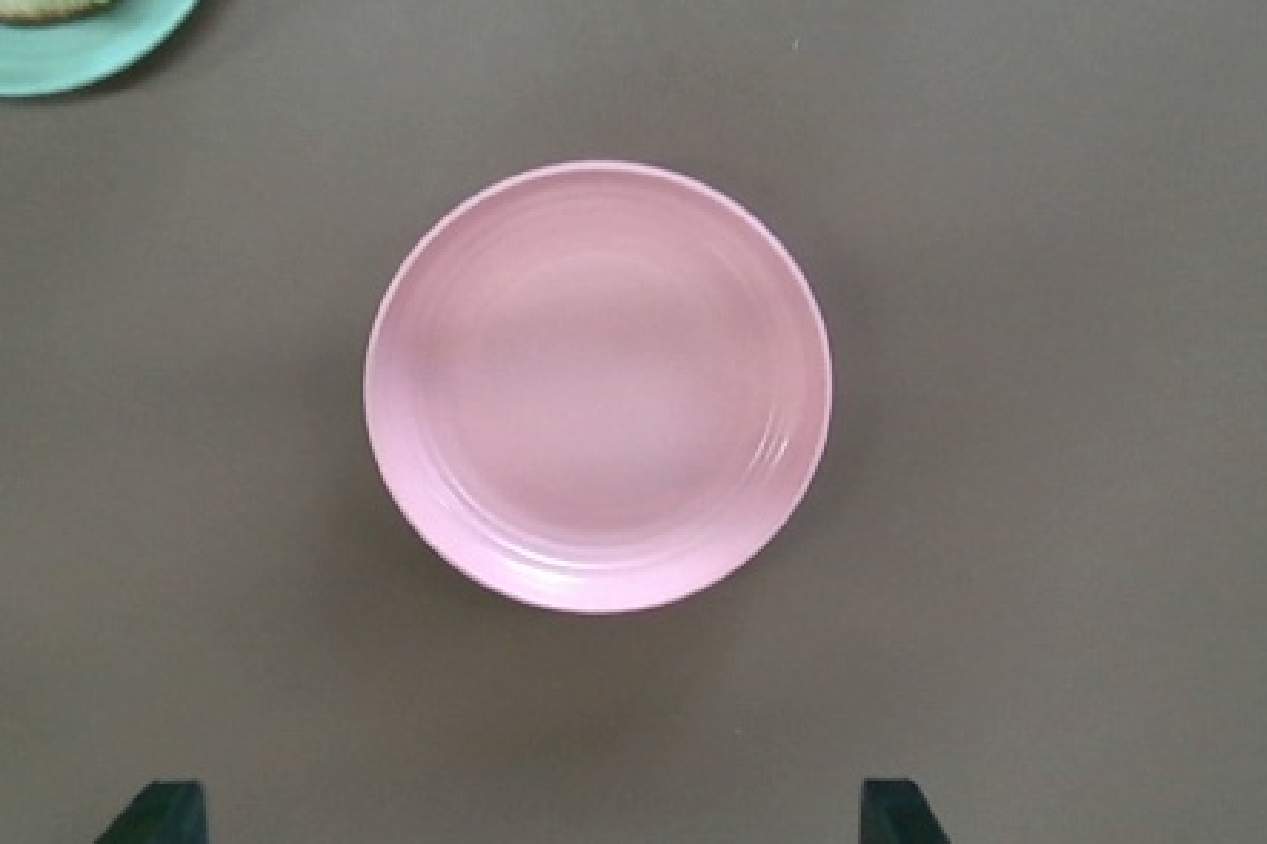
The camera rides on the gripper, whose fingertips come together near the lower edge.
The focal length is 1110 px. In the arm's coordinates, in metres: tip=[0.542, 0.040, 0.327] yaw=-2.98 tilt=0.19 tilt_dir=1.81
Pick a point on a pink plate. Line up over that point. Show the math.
Pink plate: pixel (602, 376)
Going straight down, the gripper lands at: (569, 320)
Offset right in the picture ≈ 0.013 m
Offset up in the picture ≈ -0.025 m
Picture right, in the arm's axes = (cos(yaw), sin(yaw)) = (cos(-2.98), sin(-2.98)) = (-0.987, -0.161)
Picture up, in the arm's axes = (-sin(yaw), cos(yaw)) = (0.161, -0.987)
Move = offset right · picture right + offset up · picture up = 0.013 · (-0.987, -0.161) + (-0.025) · (0.161, -0.987) = (-0.017, 0.023) m
New position = tip + move = (0.542, 0.040) + (-0.017, 0.023) = (0.525, 0.063) m
Distance to move = √((-0.017)² + 0.023²) = 0.029 m
Lined up already (within 0.02 m)? 0.029 ≥ 0.02, so no
